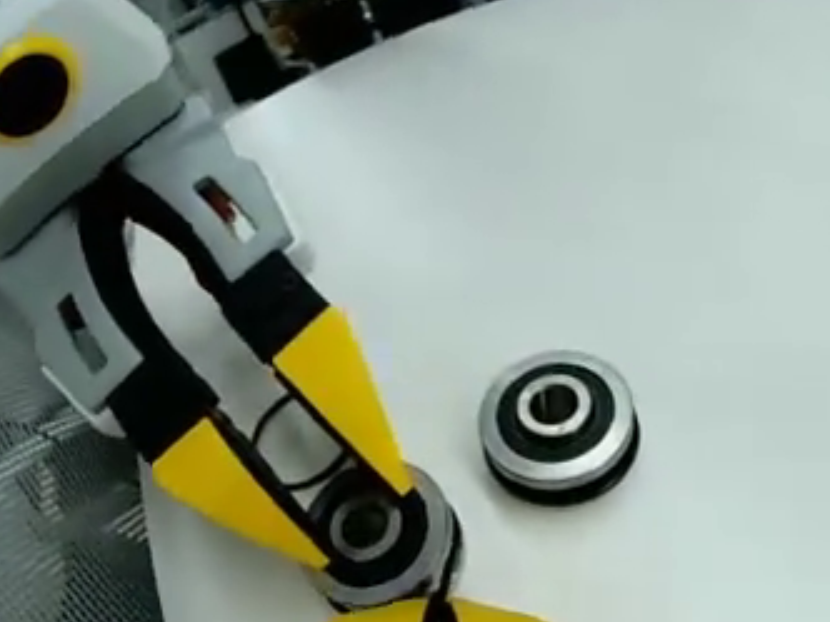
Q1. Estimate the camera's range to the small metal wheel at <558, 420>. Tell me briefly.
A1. In camera coordinates, the small metal wheel at <558, 420> has a depth of 0.136 meters.

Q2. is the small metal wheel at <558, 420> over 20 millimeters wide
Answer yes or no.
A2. yes

